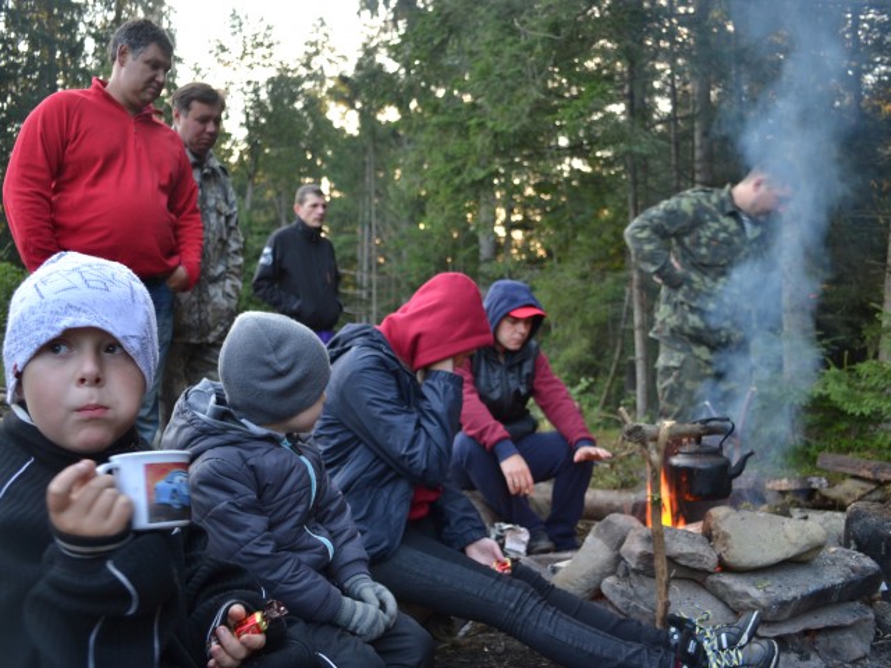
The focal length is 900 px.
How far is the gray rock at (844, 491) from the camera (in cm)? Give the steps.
Edges: (820, 495), (876, 484)
Real size ≈ 37.1 cm
Apparent size = √((876 - 820)² + (495 - 484)²) = 57 px
Distance from the camera = focal length × real size / apparent size = 900 × 37.1 / 57 = 585.8 cm
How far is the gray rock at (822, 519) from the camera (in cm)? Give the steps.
Edges: (791, 513), (846, 518)
Real size ≈ 30.9 cm
Apparent size = √((846 - 791)² + (518 - 513)²) = 55 px
Distance from the camera = focal length × real size / apparent size = 900 × 30.9 / 55 = 505.6 cm
